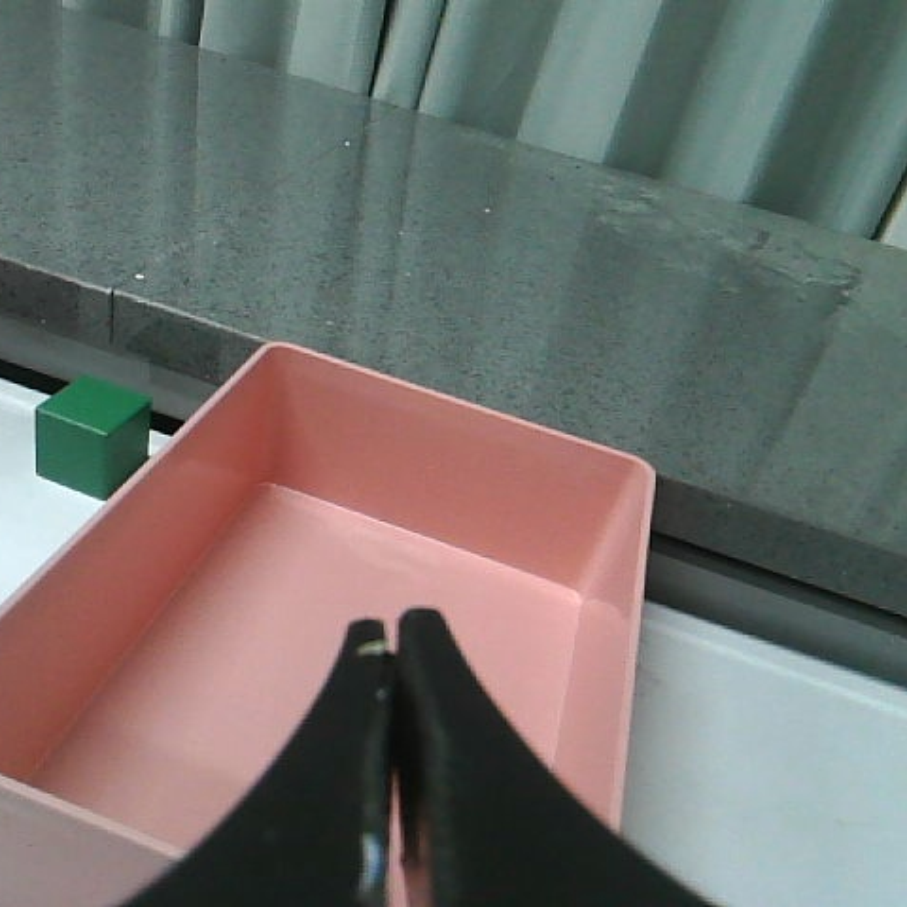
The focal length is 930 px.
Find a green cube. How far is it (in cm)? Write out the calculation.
Position in the image: (89, 429)
Endpoints: (73, 489), (108, 383)
Size in the image = √((108 − 73)² + (489 − 383)²) = 112 px
Real size ≈ 6.8 cm
Depth = focal length × real size ÷ size in the image = 930 × 6.8 ÷ 112 = 56.5 cm
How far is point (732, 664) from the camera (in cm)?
55.5
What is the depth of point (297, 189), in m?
0.809
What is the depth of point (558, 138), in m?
1.120
